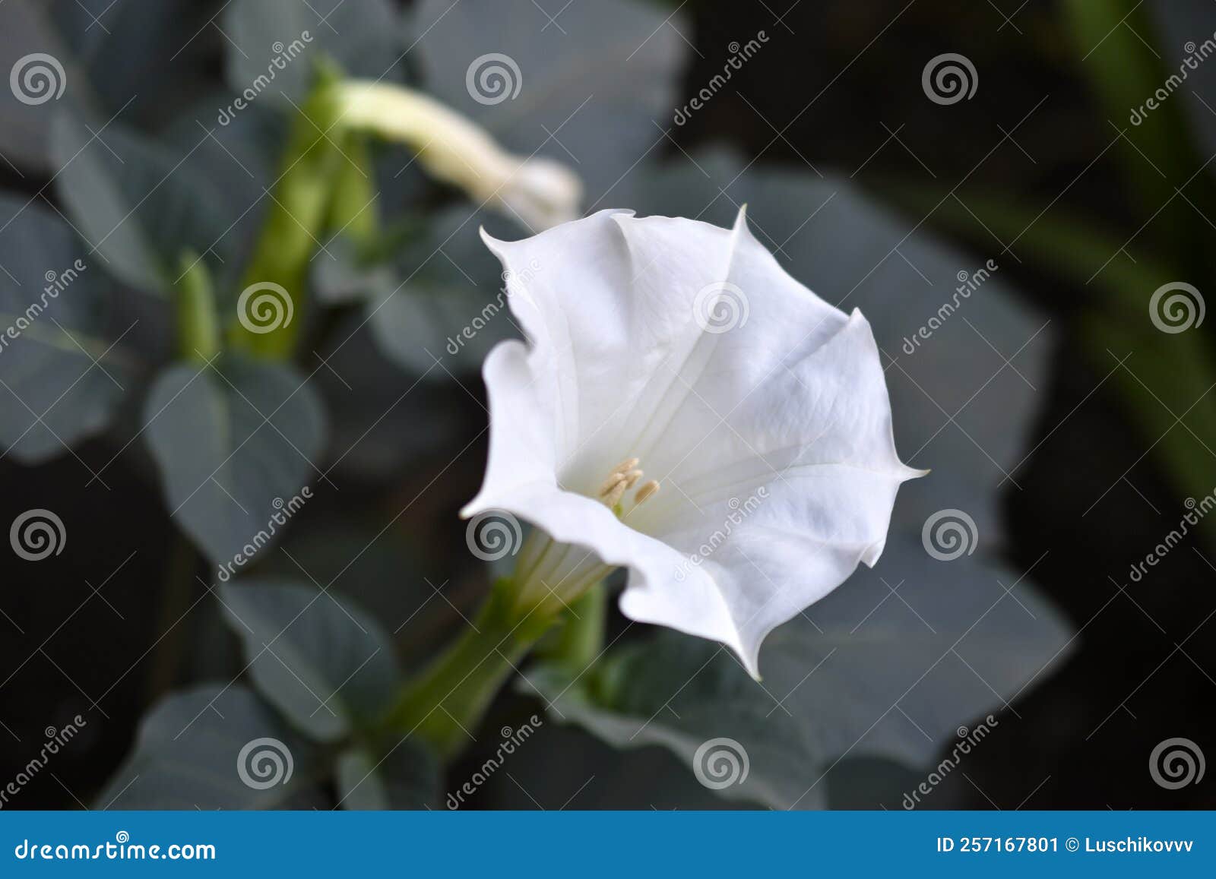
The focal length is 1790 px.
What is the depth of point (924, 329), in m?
0.51
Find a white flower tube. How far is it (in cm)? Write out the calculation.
Pixel: (686, 427)
Opposite edges: (486, 237), (828, 591)
Span in the image = sqrt((828 - 486)^2 + (591 - 237)^2) = 492 px
Real span ≈ 10.3 cm
Distance from the camera = focal length * real span / span in the image = 1790 * 10.3 / 492 = 37.5 cm
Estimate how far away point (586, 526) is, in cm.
33.3
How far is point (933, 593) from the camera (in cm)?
47.6
